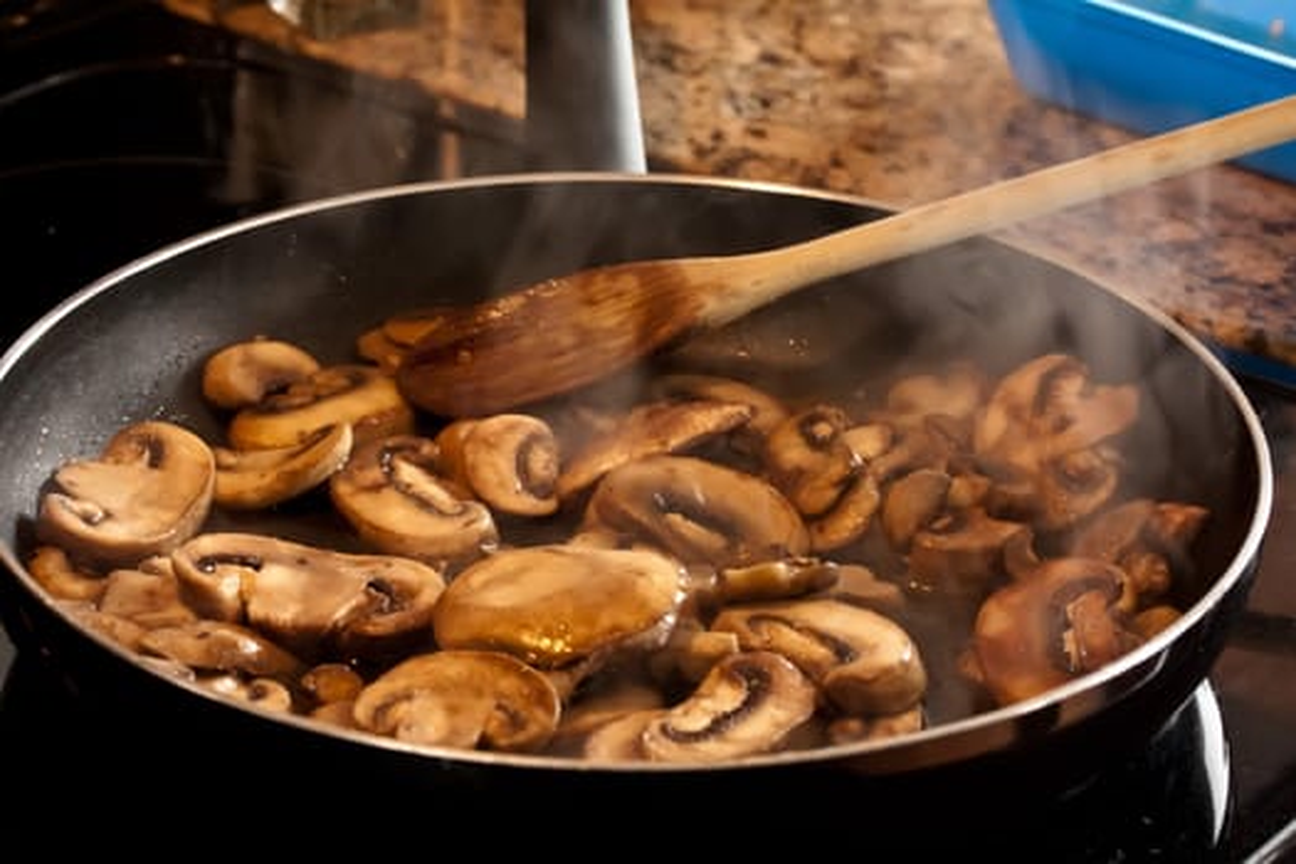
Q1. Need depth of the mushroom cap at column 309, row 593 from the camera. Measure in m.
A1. Around 0.522 metres

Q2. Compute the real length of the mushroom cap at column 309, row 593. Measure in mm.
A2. Around 50 millimetres

